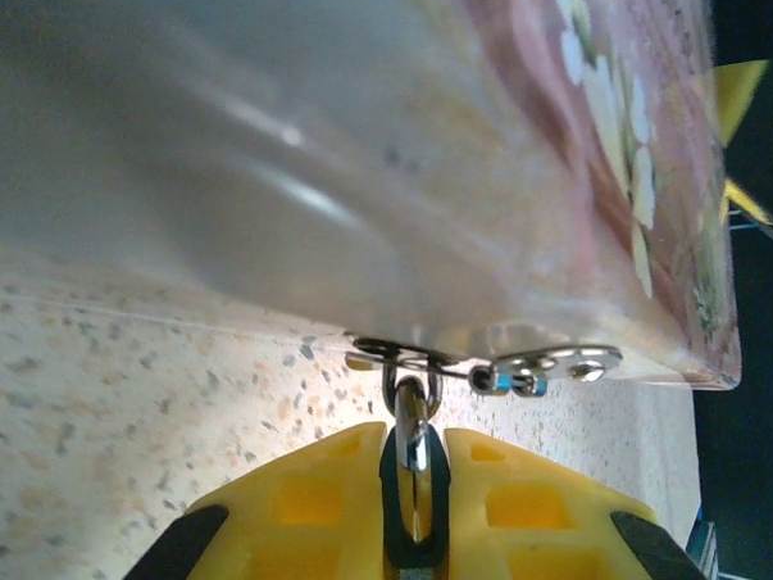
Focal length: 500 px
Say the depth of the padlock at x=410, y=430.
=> 7.1 centimeters
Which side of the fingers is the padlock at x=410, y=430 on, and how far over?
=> left by 0.1 centimeters
